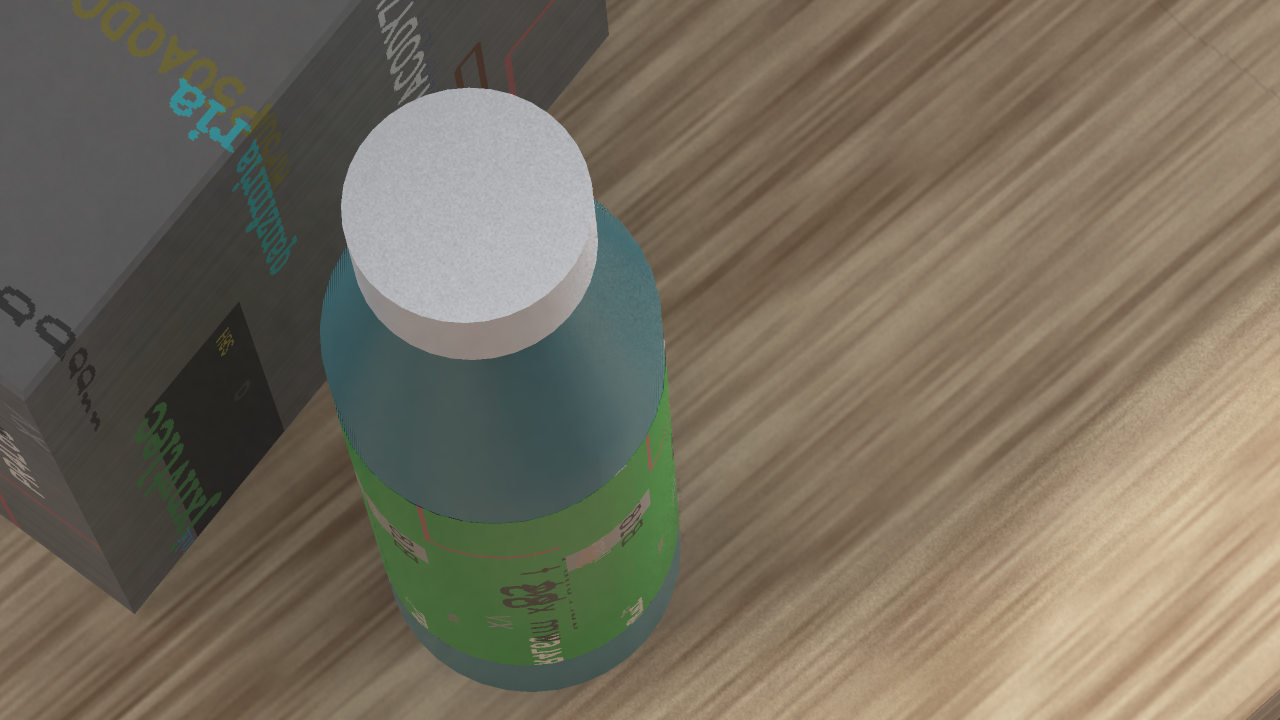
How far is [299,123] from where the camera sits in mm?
572

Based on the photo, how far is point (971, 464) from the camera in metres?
0.64

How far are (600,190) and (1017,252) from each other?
65mm

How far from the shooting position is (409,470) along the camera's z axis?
1.781 feet

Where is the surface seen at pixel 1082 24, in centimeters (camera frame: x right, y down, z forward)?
(6.9, -5.2, 66.7)

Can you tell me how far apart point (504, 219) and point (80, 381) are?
79 mm

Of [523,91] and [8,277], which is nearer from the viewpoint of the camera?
[8,277]

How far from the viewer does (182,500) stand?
626mm

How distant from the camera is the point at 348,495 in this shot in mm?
645

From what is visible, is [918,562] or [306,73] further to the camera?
[918,562]

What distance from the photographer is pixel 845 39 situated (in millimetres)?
667

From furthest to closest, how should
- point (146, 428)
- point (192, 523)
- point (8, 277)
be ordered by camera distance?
point (192, 523)
point (146, 428)
point (8, 277)

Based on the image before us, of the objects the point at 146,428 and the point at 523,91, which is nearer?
the point at 146,428

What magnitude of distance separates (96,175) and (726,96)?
13.8 cm

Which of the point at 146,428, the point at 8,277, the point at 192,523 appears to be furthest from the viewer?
the point at 192,523

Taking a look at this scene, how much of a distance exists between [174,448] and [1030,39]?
15.2 cm

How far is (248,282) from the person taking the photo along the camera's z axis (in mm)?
593

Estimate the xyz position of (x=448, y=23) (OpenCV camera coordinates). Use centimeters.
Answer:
(-2.7, -4.7, 60.0)

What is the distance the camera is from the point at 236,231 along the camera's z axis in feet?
1.89

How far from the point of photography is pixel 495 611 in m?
0.59

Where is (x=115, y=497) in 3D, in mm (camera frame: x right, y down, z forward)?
(-73, 19, 600)

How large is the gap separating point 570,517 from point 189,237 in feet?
0.20

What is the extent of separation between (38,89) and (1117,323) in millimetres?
178
